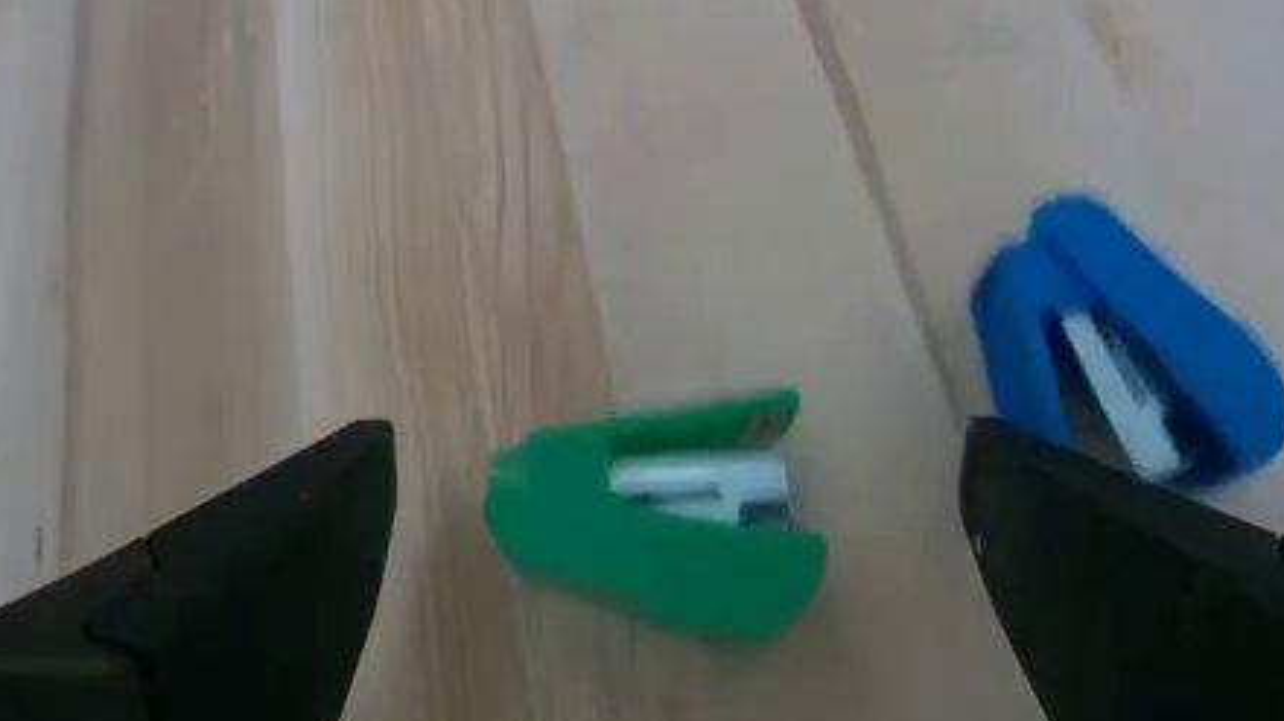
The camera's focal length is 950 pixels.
Measured across, the green stapler @ (658,515) comes to 3.3 cm.
The estimated depth of the blue stapler @ (1127,345) from the camera is 11.4 cm.
